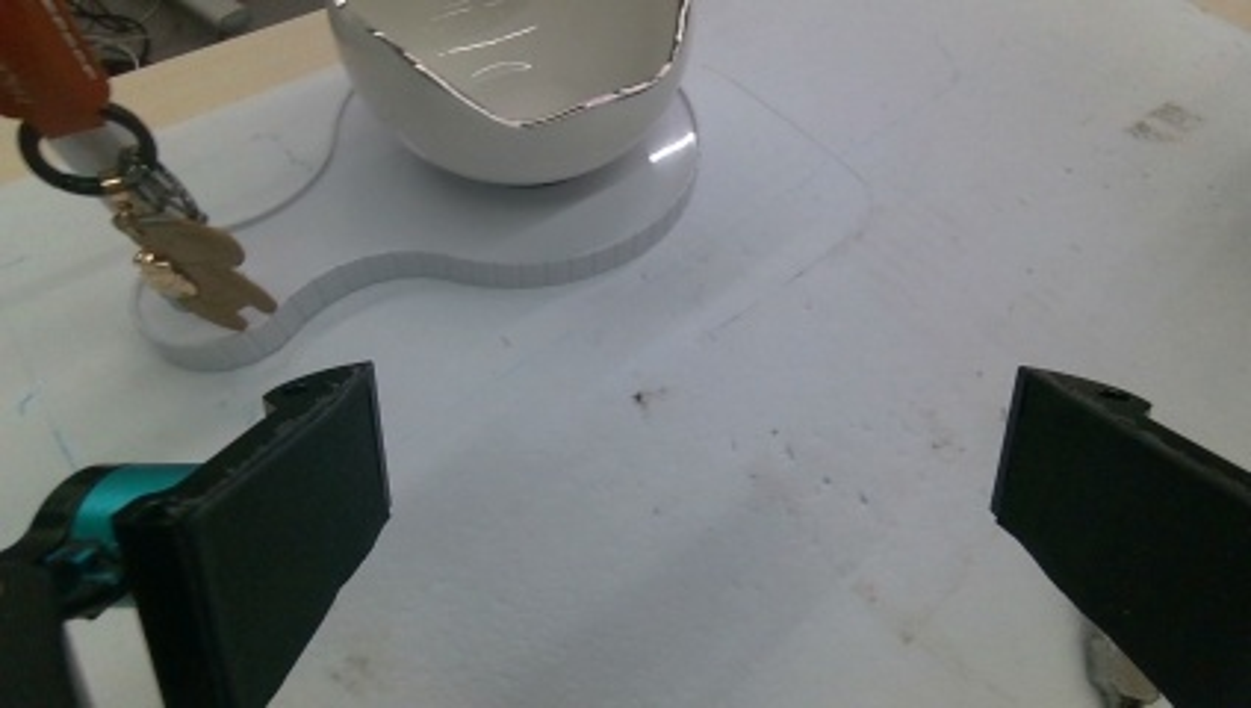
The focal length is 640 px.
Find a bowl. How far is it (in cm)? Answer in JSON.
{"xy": [517, 87], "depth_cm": 28.5}
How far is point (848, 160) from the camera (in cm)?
32.2
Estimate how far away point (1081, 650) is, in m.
0.206
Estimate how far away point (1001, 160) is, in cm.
33.1
